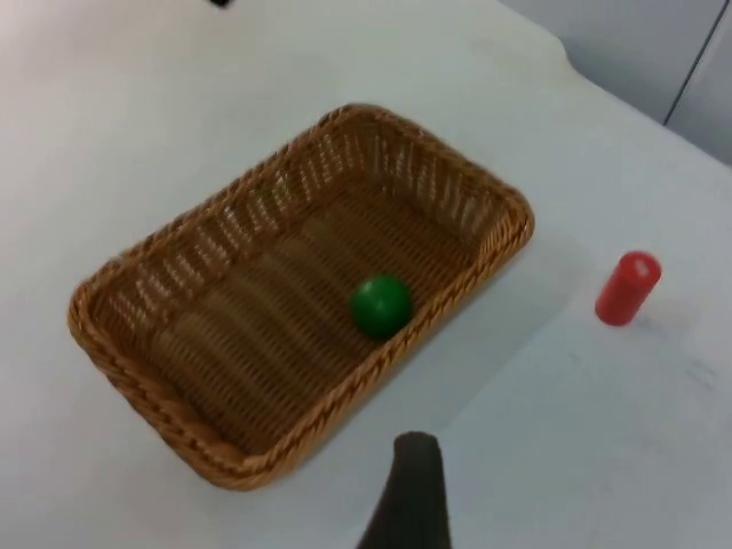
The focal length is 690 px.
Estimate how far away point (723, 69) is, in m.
0.619
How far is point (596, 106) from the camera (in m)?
0.670
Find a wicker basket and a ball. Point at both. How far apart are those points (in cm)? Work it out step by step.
Wicker basket: pixel (217, 325), depth ≈ 51.9 cm
Ball: pixel (382, 300), depth ≈ 48.4 cm
Gap in the image plane ≈ 12.3 cm
Depth gap = 51.9 - 48.4 = 3.5 cm
Straight-line distance = √(gap in the image plane² + depth gap²) = √(12.3² + 3.5²) = 12.8 cm
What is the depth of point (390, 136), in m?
0.568
